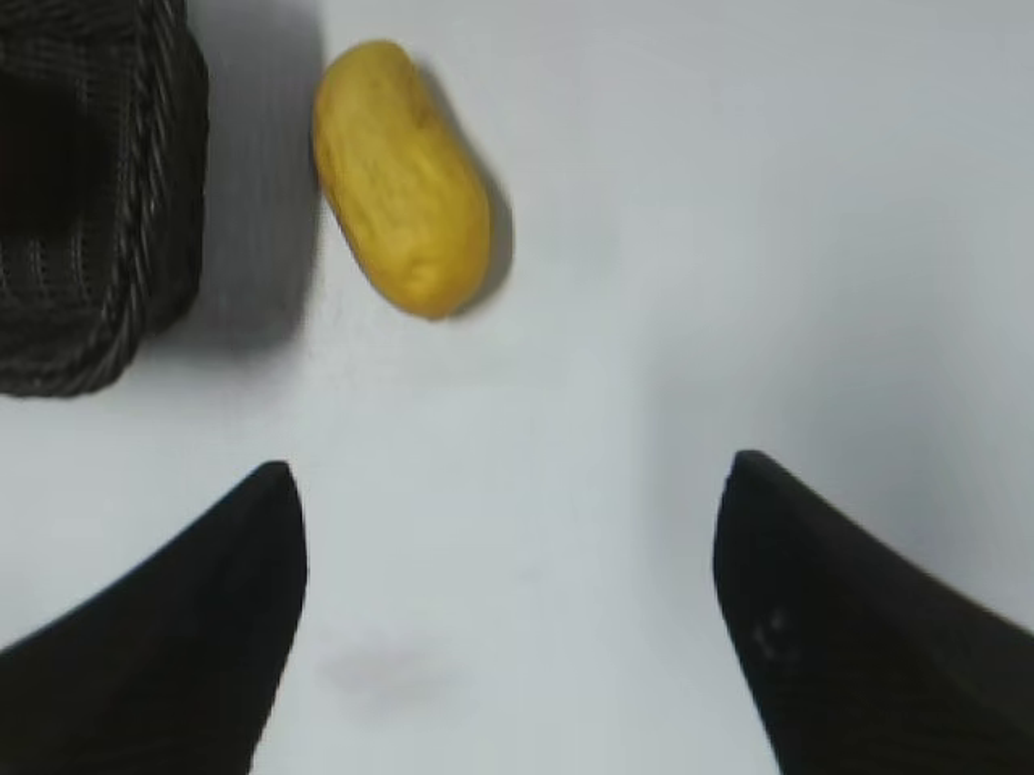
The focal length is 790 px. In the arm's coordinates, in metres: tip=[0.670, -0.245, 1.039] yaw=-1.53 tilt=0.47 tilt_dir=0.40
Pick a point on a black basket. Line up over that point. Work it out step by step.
Black basket: pixel (102, 76)
Spot straight below the gripper: (599, 413)
Error right in the picture ≈ -0.254 m
Error up in the picture ≈ 0.174 m
Picture right, in the arm's axes = (cos(yaw), sin(yaw)) = (cos(-1.53), sin(-1.53)) = (0.041, -0.999)
Picture up, in the arm's axes = (-sin(yaw), cos(yaw)) = (0.999, 0.041)
Move = error right × picture right + error up × picture up = -0.254 × (0.041, -0.999) + 0.174 × (0.999, 0.041) = (0.163, 0.261) m
Target = tip + move = (0.670, -0.245) + (0.163, 0.261) = (0.833, 0.016) m
Length of the move = √(0.163² + 0.261²) = 0.308 m
Lined up already (within 0.02 m)? 0.308 ≥ 0.02, so no
